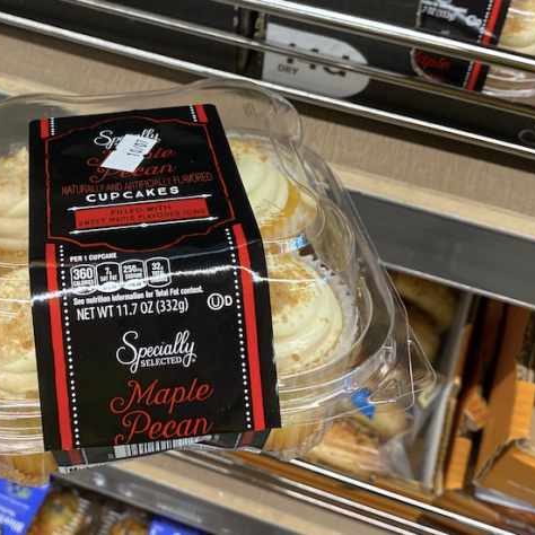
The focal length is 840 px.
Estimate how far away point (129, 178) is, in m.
0.300
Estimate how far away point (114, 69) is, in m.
0.392
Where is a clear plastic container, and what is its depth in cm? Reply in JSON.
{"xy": [300, 280], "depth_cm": 30.0}
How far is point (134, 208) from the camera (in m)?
0.289
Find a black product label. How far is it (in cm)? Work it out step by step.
Position in the image: (147, 286)
Opposite edges: (125, 112), (164, 448)
Size in pixels = √((164 - 125)² + (448 - 112)²) = 338 px
True size ≈ 11.4 cm
Depth = focal length × true size / size in pixels = 840 × 11.4 / 338 = 28.3 cm
